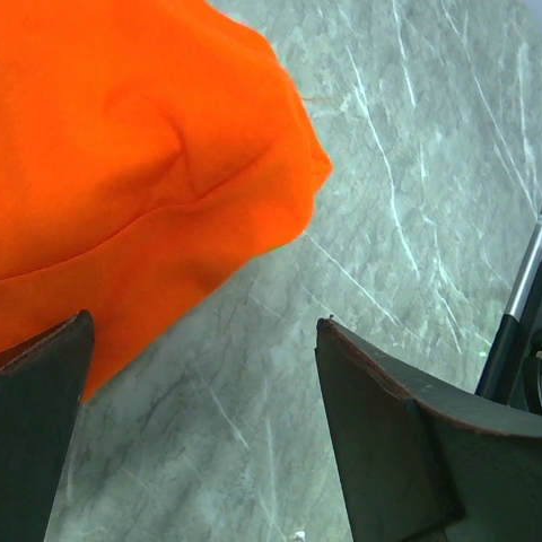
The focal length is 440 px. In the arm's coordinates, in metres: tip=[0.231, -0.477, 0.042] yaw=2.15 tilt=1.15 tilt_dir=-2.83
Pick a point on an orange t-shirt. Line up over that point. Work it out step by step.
Orange t-shirt: at (29, 169)
Where the gripper would land: (171, 330)
Gap right in the image: about -0.056 m
Gap up in the image: about 0.049 m
Image right, in the arm's axes = (cos(yaw), sin(yaw)) = (cos(2.15), sin(2.15)) = (-0.547, 0.837)
Image up, in the arm's axes = (-sin(yaw), cos(yaw)) = (-0.837, -0.547)
Move = gap right * image right + gap up * image up = -0.056 * (-0.547, 0.837) + 0.049 * (-0.837, -0.547) = (-0.010, -0.074) m
Target = tip + move = (0.231, -0.477) + (-0.010, -0.074) = (0.221, -0.551) m
Length of the move = sqrt((-0.010)^2 + (-0.074)^2) = 0.075 m
Lined up already (within 0.02 m)? 0.075 >= 0.02, so no
